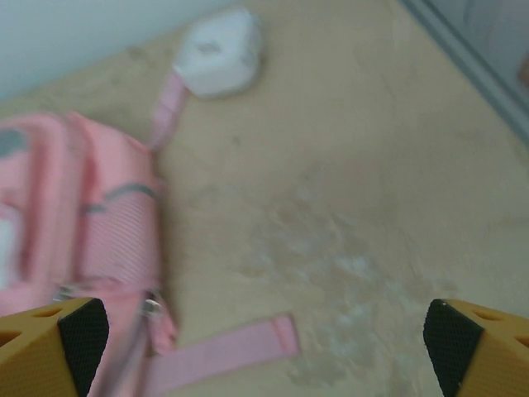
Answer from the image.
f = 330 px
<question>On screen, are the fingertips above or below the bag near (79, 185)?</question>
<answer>Below</answer>
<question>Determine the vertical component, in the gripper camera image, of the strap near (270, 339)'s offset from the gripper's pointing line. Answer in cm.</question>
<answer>Down: 12.1 centimetres</answer>
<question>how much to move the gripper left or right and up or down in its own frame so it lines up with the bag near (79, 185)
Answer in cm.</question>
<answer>Left: 16.4 centimetres, then down: 4.7 centimetres</answer>
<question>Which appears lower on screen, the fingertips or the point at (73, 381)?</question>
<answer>The point at (73, 381)</answer>
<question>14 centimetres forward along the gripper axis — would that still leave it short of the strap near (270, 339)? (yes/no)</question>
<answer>No</answer>
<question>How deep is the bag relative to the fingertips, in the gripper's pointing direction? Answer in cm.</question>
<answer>18.9 centimetres</answer>
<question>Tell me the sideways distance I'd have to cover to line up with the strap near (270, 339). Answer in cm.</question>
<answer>Right: 0.4 centimetres</answer>
